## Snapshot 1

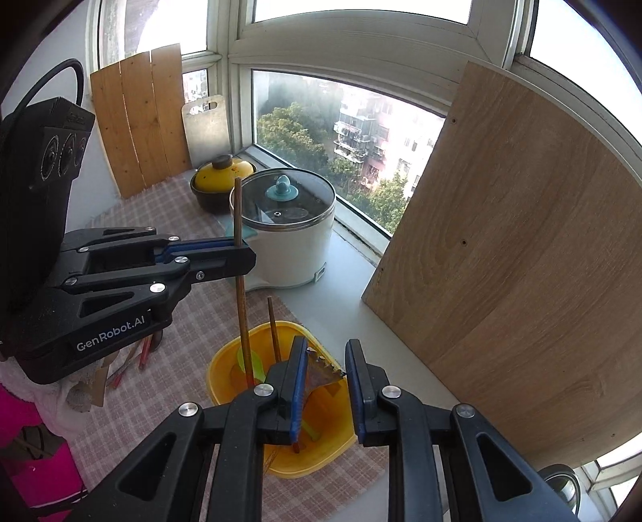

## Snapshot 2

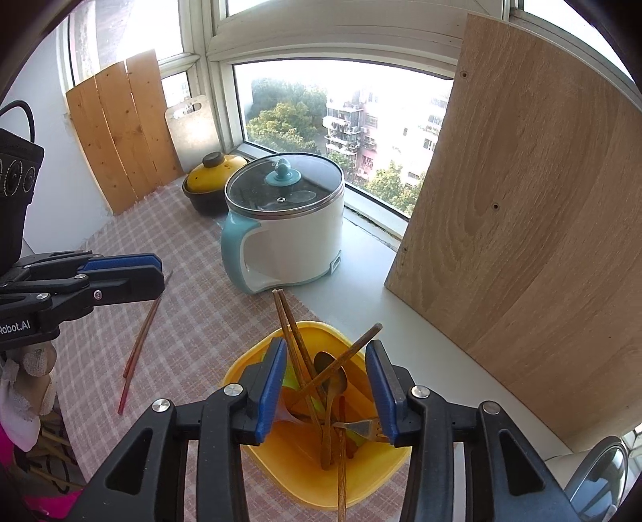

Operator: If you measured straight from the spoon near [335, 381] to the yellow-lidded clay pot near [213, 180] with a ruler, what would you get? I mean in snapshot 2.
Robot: 44.2 centimetres
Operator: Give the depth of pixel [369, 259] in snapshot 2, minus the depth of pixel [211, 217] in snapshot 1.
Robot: -10.3 centimetres
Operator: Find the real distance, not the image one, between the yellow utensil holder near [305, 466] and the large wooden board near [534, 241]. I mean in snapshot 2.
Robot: 33.3 centimetres
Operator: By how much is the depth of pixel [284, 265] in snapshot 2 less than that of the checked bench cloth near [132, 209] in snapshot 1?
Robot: 20.0 centimetres
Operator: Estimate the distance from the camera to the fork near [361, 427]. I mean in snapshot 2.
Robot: 18.8 centimetres
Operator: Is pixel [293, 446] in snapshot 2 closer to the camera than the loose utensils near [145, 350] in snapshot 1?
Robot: yep
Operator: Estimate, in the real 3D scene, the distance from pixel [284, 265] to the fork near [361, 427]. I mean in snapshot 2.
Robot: 23.2 centimetres
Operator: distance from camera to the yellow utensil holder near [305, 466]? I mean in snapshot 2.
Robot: 20.1 centimetres
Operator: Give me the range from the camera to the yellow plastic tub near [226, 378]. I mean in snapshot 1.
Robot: 22.9 centimetres
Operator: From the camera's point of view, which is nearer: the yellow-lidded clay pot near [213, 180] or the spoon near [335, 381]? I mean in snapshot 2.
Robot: the spoon
